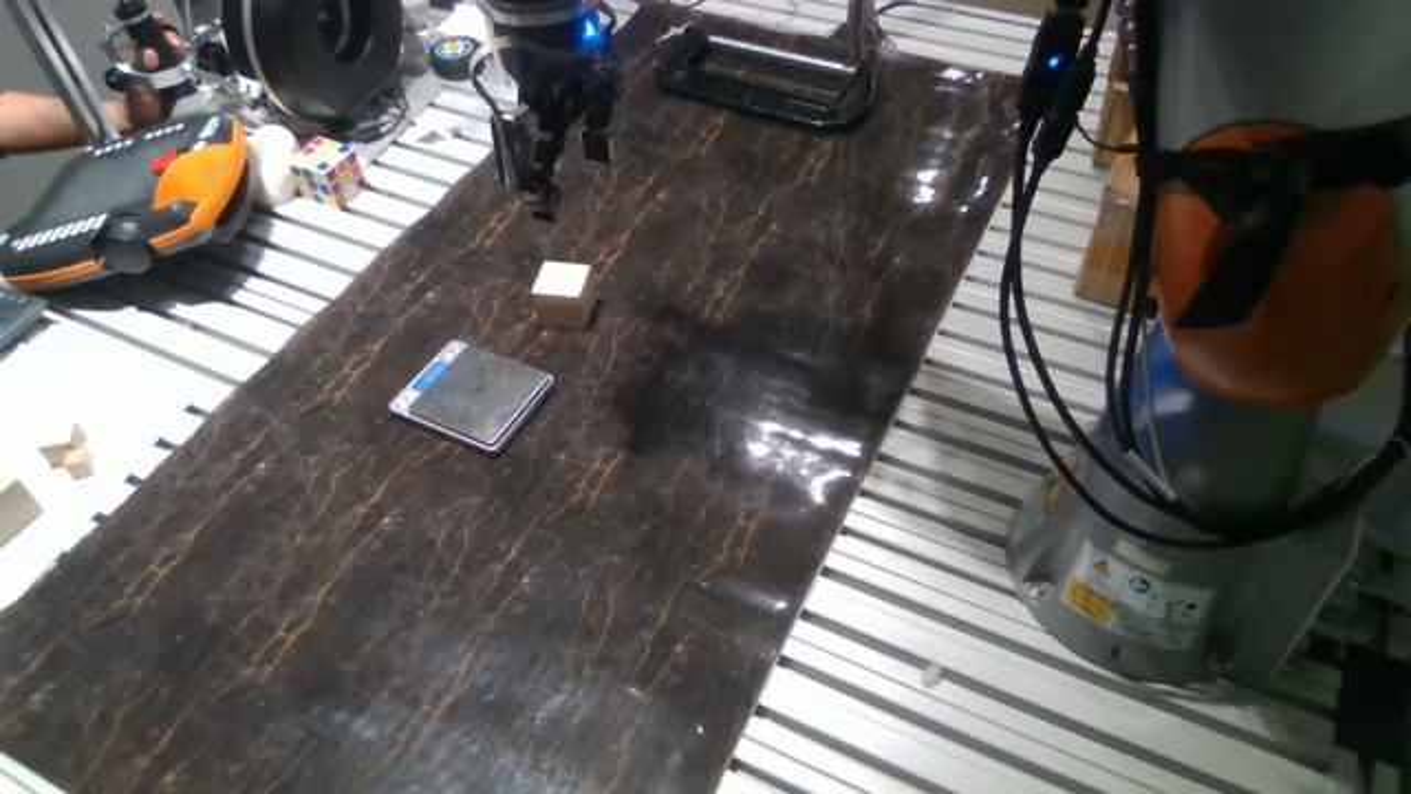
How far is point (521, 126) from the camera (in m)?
0.73
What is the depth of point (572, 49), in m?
0.72
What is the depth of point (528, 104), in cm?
74.9
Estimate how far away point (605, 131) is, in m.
0.84
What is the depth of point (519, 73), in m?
0.73
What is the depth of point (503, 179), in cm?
76.7
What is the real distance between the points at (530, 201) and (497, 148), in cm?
5.9
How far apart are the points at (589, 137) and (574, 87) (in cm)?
8.3
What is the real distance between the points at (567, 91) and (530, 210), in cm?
9.7
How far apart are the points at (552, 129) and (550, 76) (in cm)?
4.7
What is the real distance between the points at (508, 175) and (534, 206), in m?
0.04
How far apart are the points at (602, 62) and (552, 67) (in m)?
0.09
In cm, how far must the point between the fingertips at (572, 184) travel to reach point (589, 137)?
4.6
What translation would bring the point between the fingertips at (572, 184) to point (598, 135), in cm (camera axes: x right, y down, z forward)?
2.1, -4.2, 0.7
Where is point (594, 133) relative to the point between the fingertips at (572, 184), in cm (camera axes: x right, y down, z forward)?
1.8, -4.4, 0.7
